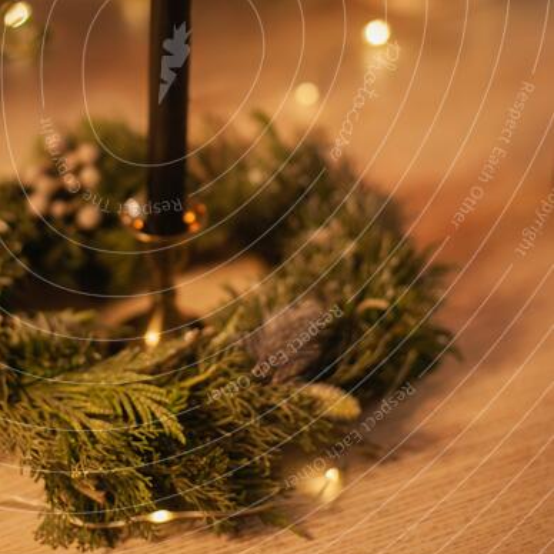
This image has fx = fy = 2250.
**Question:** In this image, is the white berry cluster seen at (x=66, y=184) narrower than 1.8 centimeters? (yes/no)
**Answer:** No.

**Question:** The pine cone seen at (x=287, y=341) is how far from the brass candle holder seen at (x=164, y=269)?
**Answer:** Around 8.4 centimeters.

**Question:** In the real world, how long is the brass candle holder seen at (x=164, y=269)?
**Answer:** Around 7.5 centimeters.

